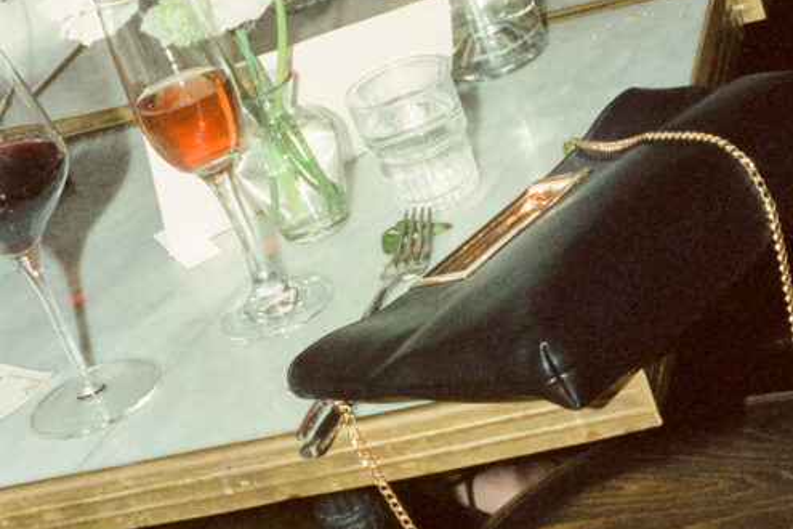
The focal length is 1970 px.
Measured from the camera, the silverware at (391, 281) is 93.4 centimetres away.
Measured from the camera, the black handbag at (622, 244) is 76.7 centimetres away.
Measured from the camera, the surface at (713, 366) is 120.4 centimetres away.
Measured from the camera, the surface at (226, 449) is 85.9 centimetres away.
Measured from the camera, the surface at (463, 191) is 98.4 centimetres away.
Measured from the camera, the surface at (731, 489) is 105.1 centimetres away.
